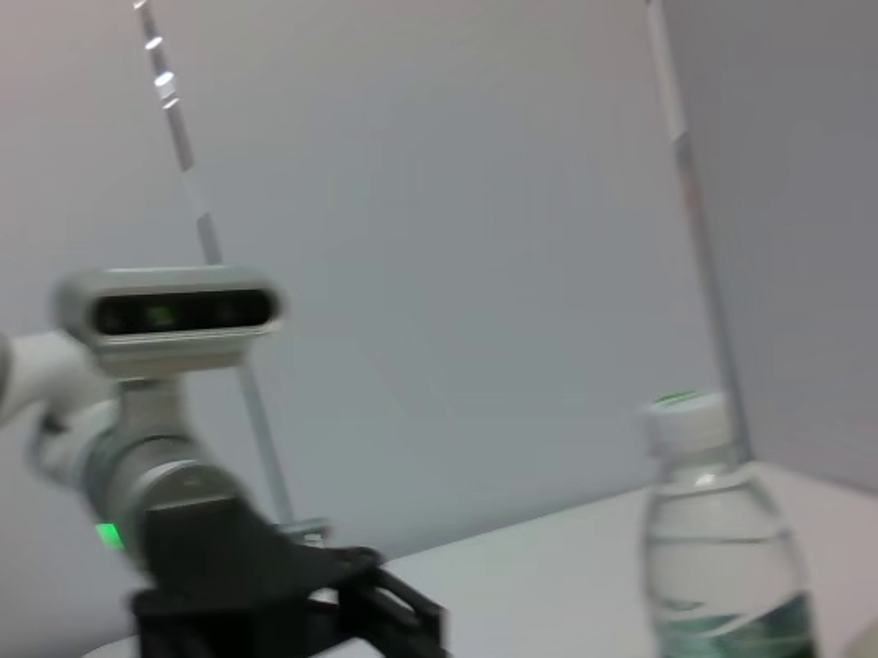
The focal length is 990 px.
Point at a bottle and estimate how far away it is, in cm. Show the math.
Pixel: (726, 596)
Opposite edges: (650, 607), (803, 580)
Size in the image = √((803 - 650)² + (607 - 580)²) = 155 px
Physical size ≈ 5.6 cm
Depth = focal length × physical size / size in the image = 990 × 5.6 / 155 = 35.8 cm
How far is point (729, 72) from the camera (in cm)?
75.1
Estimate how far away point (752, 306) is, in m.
0.808
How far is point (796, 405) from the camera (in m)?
0.789
